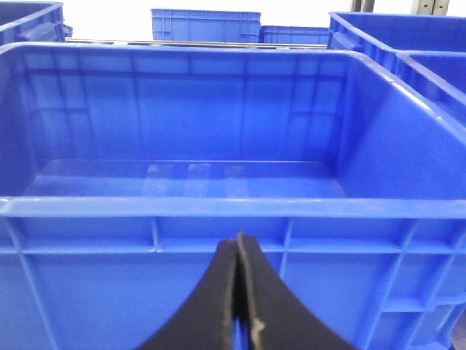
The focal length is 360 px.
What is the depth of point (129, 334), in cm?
22.9
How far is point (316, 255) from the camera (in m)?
0.20
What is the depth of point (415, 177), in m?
0.30
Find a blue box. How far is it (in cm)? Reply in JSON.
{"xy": [26, 21], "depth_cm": 55.3}
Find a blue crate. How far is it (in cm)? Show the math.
Pixel: (172, 25)
Edges: (153, 24), (259, 27)
Apparent span = √((259 − 153)² + (27 − 24)²) = 106 px
Physical span ≈ 40.7 cm
Distance from the camera = focal length × physical span / apparent span = 360 × 40.7 / 106 = 138.2 cm
